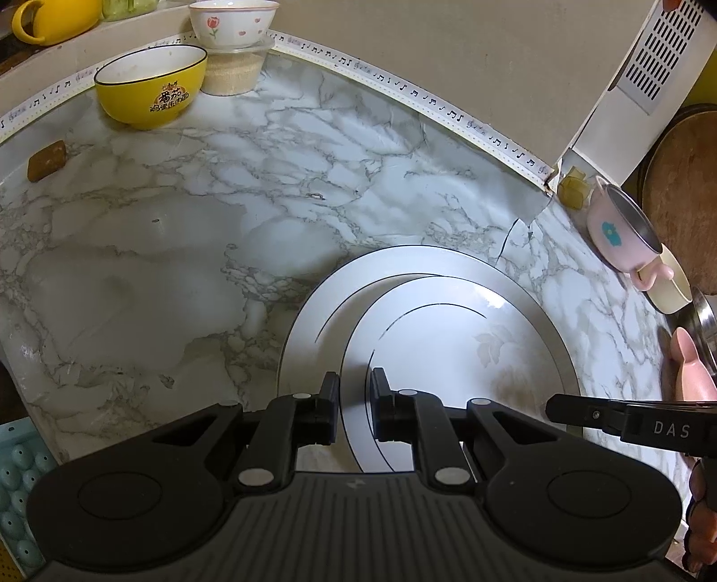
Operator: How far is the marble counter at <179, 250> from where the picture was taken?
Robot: approximately 22.4 cm
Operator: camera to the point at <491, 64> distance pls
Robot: approximately 25.9 cm
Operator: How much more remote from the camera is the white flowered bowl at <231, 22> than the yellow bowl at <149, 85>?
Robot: approximately 3.5 cm
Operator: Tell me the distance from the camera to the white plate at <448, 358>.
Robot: approximately 19.6 cm
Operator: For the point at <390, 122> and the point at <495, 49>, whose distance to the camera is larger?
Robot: the point at <390, 122>
